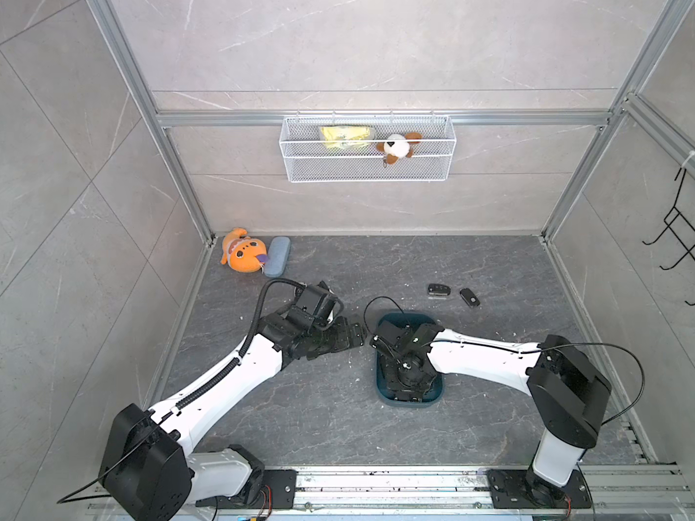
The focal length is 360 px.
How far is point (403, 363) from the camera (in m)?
0.640
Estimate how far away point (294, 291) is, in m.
1.073
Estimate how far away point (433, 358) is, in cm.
60.7
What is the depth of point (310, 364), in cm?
93.5
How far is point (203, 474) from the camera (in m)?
0.515
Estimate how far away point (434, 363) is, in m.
0.613
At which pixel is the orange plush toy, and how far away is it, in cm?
(242, 252), 107.0 cm
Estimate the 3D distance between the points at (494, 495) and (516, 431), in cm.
15.3
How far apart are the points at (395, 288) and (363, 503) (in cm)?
55.8
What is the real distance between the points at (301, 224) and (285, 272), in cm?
20.4
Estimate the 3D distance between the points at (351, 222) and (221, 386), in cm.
83.3
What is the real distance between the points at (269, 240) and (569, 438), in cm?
96.7
